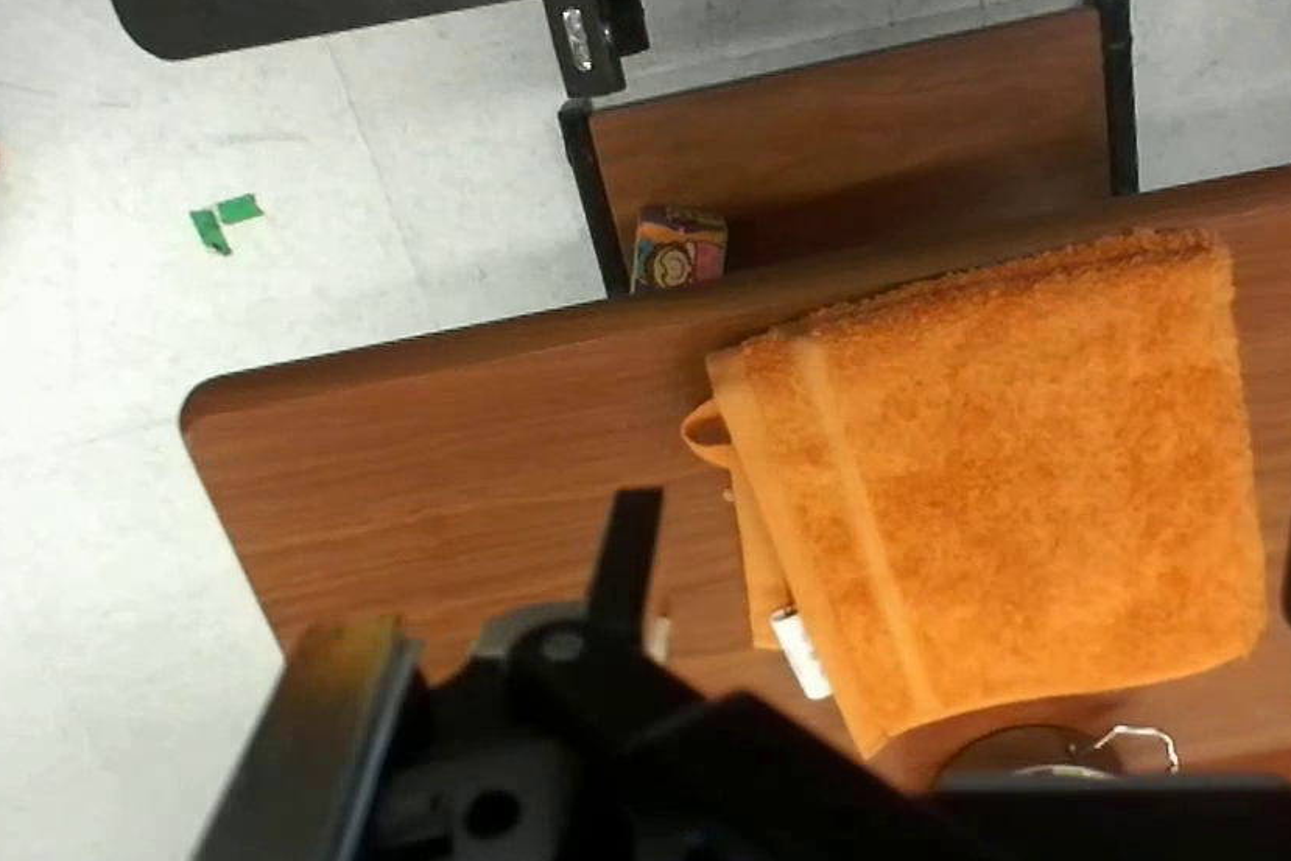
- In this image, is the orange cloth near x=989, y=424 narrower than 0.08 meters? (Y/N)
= N
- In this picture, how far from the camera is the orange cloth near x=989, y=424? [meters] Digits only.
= 0.406
